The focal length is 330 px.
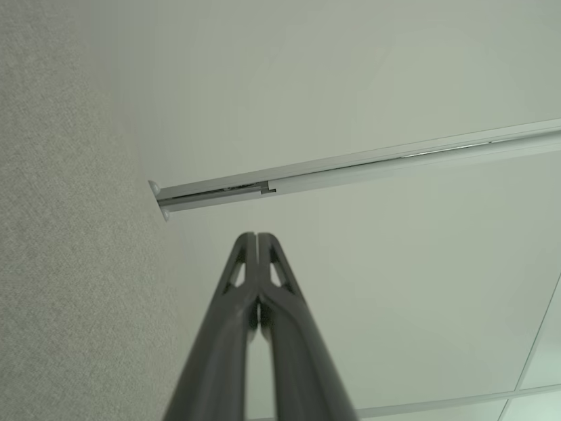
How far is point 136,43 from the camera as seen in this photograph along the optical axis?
610mm

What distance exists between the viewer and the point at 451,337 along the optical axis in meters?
1.109

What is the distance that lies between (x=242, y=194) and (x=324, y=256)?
28.8 centimetres

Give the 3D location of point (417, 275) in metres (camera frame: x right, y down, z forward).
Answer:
(0.398, 0.188, 0.959)

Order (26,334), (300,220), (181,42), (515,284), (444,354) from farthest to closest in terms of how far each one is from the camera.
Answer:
(444,354) → (515,284) → (300,220) → (181,42) → (26,334)

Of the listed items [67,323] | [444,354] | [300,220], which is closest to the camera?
[67,323]

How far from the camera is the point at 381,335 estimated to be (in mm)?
1077

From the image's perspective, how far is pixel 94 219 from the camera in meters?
0.262

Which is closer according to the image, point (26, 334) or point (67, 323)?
point (26, 334)

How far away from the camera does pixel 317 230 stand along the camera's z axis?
2.804 feet

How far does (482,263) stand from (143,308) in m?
0.956

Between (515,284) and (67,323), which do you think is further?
(515,284)

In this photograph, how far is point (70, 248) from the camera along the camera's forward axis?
225 millimetres

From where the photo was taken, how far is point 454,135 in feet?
2.475

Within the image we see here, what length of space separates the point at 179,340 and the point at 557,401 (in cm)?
176.0

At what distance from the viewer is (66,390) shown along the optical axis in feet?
0.639

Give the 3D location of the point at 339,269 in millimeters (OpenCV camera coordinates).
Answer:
(169, 165, 925)

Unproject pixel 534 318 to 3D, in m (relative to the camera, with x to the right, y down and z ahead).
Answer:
(0.838, 0.356, 1.083)

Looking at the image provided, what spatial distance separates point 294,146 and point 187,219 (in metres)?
0.317

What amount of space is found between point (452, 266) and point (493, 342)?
0.428 meters

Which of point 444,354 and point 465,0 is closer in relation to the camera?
point 465,0

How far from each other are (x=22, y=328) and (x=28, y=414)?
4.6 centimetres

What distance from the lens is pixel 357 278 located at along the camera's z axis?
948 millimetres
